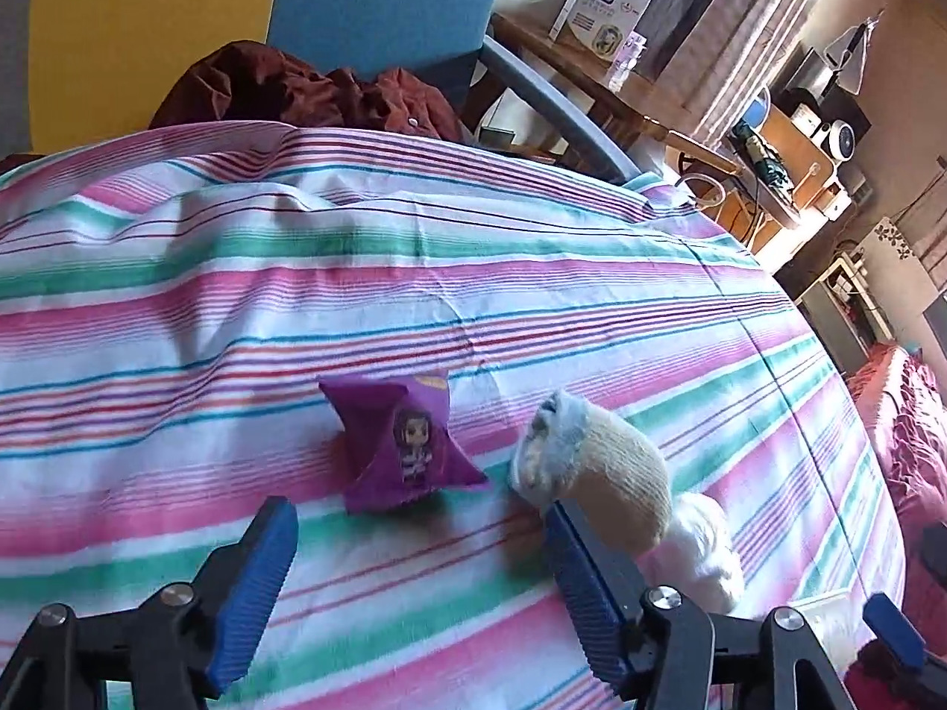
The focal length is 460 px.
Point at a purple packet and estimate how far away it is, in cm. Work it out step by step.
Location: (403, 453)
Opposite edges: (391, 377), (417, 498)
Size in pixels = √((417 − 391)² + (498 − 377)²) = 124 px
Physical size ≈ 4.6 cm
Distance = focal length × physical size / size in pixels = 460 × 4.6 / 124 = 17.1 cm
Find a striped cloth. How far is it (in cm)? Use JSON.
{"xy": [76, 366], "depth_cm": 15.5}
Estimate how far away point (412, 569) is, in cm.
16.6
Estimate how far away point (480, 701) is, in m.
0.144
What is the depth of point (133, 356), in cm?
16.7
